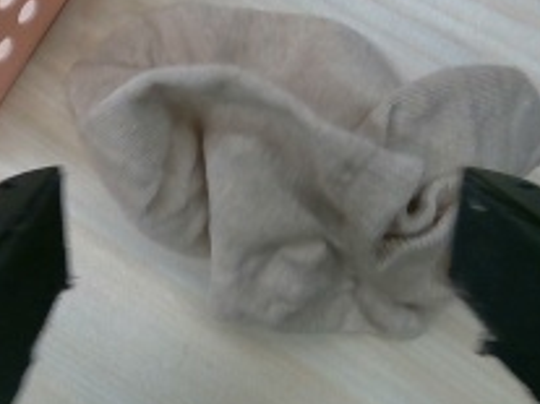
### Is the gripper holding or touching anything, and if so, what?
It doesn't appear to be gripping anything.

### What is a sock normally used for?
A sock is worn on the foot to keep it warm and comfortable.

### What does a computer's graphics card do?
It produces the images that are shown on the computer's screen.

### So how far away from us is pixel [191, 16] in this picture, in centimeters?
It's 19.1 centimetres away.

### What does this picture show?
A crumpled beige-grey piece of fabric, which looks like a sock or socks, lies on a pale wood-look surface between two dark gripper fingers, with the edge of a pink object with holes in the top left corner.

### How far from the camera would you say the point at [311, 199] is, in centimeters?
17.5 centimetres or so.

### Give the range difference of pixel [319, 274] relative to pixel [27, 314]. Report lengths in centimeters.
Depth difference is 11.1 centimetres.

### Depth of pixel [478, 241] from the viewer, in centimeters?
Depth: 9.2 centimetres.

